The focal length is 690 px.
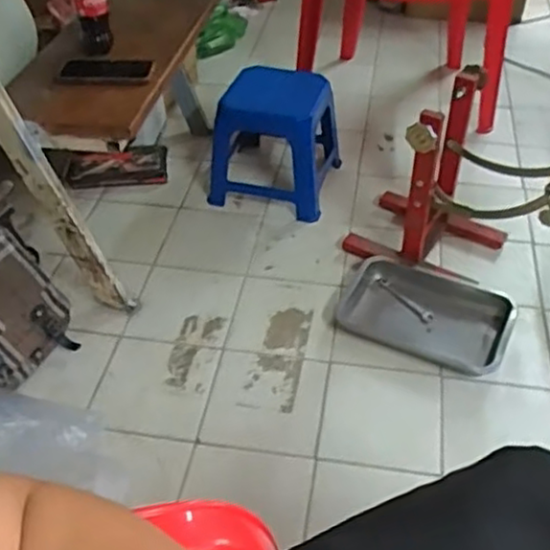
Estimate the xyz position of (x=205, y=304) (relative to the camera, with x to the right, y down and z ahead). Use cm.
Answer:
(-13.3, 5.5, 134.2)

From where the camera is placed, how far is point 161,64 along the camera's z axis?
1220mm

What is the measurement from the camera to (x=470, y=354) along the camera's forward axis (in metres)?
1.235

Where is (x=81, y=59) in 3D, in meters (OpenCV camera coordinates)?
(-0.335, -0.374, 1.190)

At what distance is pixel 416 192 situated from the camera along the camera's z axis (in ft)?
4.142

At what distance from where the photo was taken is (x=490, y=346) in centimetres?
125.3

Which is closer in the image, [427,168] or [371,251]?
[427,168]

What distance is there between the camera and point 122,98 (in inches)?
44.71

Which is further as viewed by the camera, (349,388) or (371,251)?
(371,251)

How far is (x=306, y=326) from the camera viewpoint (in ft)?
4.294

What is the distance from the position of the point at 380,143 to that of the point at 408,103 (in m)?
0.246

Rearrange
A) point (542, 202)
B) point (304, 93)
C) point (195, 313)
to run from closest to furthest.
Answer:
point (542, 202)
point (195, 313)
point (304, 93)

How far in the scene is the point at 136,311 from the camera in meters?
1.320

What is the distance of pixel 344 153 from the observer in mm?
1759

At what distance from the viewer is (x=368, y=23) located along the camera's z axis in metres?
2.081

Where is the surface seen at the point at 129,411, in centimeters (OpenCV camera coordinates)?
(-23.9, 22.4, 116.8)

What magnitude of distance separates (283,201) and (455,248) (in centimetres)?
38.6

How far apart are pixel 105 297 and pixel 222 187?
1.244ft

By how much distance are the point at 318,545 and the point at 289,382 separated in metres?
0.722

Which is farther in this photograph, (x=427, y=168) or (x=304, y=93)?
(x=304, y=93)

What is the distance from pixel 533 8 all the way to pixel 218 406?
1770mm

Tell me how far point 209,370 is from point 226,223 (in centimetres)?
39.6

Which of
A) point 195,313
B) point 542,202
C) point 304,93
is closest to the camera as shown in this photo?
point 542,202
